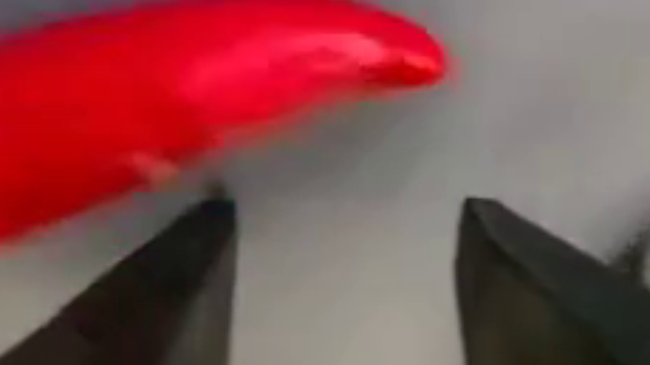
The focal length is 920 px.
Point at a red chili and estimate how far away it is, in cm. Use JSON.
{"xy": [139, 106], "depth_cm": 8.7}
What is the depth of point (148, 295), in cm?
7.8
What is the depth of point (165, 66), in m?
0.086
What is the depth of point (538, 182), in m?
0.125
